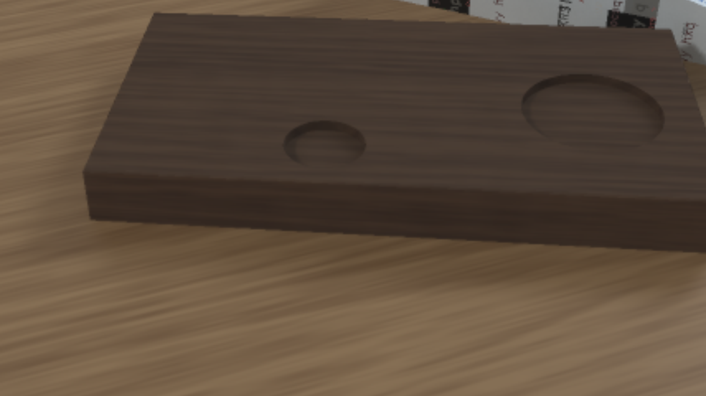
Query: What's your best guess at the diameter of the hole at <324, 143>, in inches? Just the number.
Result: 0.9
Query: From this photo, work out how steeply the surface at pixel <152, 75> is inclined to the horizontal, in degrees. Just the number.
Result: 0
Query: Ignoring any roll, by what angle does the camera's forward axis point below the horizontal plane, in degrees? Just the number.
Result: 38
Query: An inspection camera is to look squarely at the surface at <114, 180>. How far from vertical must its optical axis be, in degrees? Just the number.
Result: 88
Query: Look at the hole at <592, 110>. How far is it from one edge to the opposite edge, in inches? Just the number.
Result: 1.6
